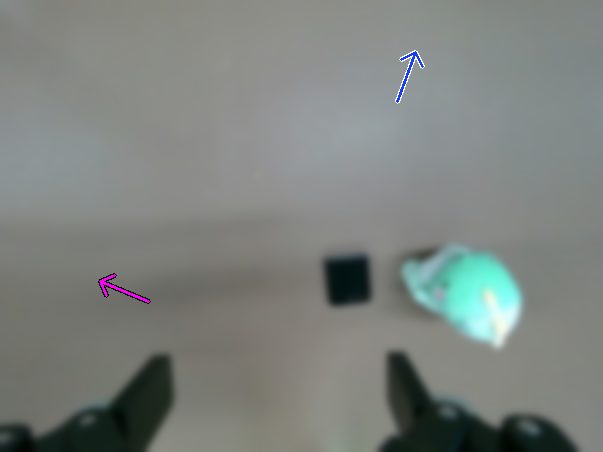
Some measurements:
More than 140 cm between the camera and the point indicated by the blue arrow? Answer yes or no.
no
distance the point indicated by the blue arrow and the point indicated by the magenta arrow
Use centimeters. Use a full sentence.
A straight line from the point indicated by the blue arrow to the point indicated by the magenta arrow would be 63.6 cm long.
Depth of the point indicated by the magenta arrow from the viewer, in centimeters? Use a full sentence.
The point indicated by the magenta arrow sits 61.7 cm from the camera.
